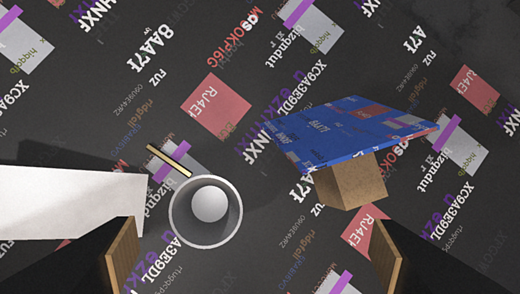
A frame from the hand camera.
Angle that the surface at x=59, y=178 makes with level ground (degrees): 20°
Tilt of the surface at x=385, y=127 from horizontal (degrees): 64°
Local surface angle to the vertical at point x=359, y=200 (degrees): 90°
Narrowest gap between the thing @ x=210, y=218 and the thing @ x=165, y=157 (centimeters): 1.7 cm
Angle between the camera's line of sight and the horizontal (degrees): 82°
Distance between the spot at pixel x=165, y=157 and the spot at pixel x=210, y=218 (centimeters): 10.3 cm
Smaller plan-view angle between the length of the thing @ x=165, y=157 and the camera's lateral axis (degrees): 35°
